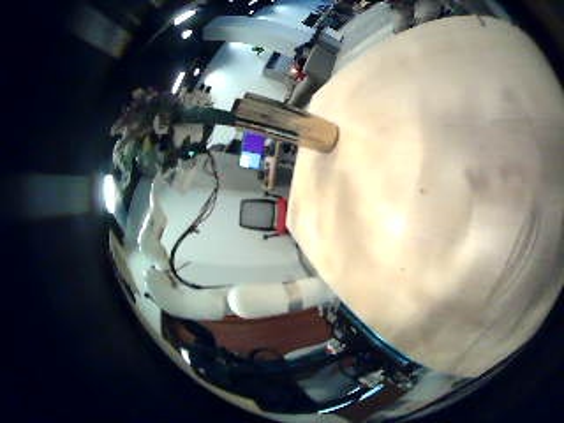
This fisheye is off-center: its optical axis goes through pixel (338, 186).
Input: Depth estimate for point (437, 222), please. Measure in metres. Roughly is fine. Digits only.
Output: 0.15
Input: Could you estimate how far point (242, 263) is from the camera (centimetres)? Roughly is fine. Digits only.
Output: 136
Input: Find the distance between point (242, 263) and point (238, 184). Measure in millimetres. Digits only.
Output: 1395
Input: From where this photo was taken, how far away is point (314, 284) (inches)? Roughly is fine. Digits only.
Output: 14
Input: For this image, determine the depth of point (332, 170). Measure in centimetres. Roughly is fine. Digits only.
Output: 39
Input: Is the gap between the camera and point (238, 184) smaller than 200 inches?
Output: yes
